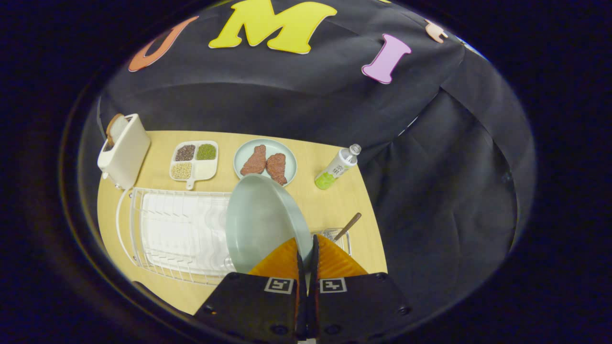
[request] Need depth of the pale grey-green plate at (260, 222) from the camera.
[reply] about 204 mm
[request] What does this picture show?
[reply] It shows a wrist or gripper camera's fisheye view of a wooden table set with kitchen items, with black cloth and colourful letters behind it.
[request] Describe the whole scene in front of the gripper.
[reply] A light wooden table holds a white toaster, a divided dish with small items in it, a plate with two brown pieces that look like meat, a bottle, a white wire rack and a pale grey-green dish. Black fabric hangs behind the table, with large colourful letters at the top. The gripper's two orange-and-black fingers reach in from the bottom.
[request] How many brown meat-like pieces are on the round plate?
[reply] Two pieces.
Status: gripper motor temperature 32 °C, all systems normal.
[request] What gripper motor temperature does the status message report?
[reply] The gripper motor temperature is reported as 32 °C.
